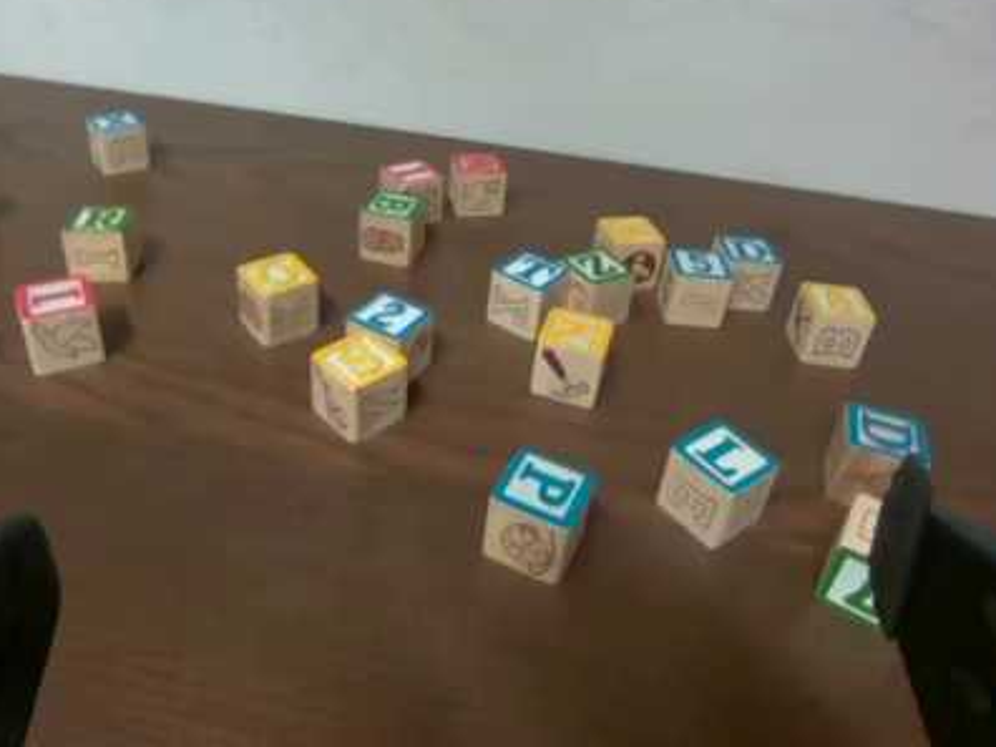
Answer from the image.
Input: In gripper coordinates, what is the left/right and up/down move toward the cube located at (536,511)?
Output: Aligning the claw with the cube located at (536,511) in the gripper frame takes 3 centimetres right and 11 centimetres down.
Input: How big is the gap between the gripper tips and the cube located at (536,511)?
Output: The straight-line distance between the gripper tips and the cube located at (536,511) is 19 centimetres.
